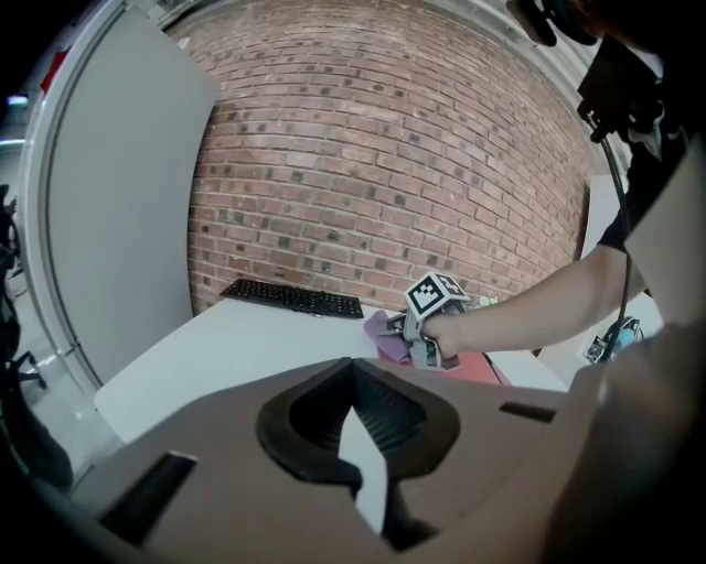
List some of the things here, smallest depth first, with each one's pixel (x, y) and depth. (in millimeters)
1. red mat: [474, 367]; 374 mm
2. black keyboard: [313, 302]; 501 mm

